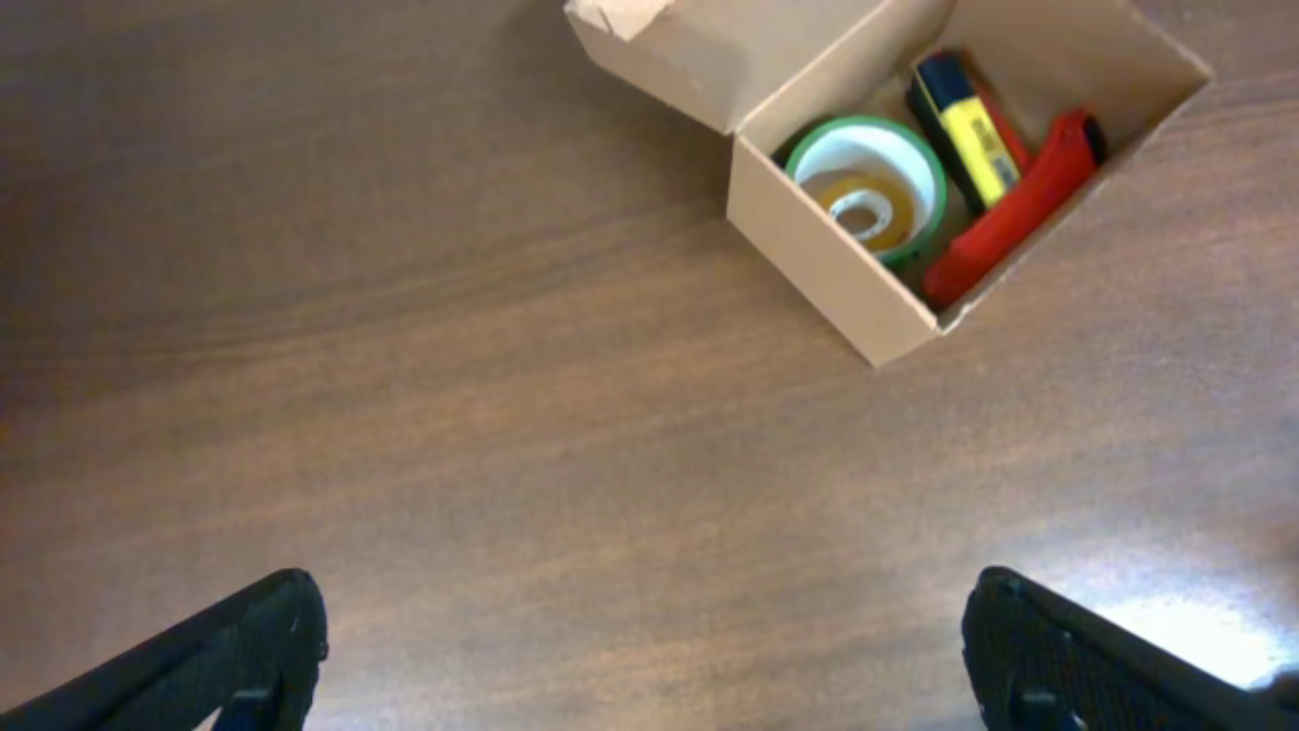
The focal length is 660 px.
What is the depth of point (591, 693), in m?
0.377
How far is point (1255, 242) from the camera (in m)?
0.399
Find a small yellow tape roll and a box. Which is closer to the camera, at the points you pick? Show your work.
Small yellow tape roll: at (867, 193), depth: about 40.2 cm
Box: at (764, 63), depth: about 32.9 cm
Compare the depths: 32.9 < 40.2
Closer to the camera: box
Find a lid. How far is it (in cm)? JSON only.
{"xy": [711, 53], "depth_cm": 33.7}
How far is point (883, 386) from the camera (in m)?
0.399
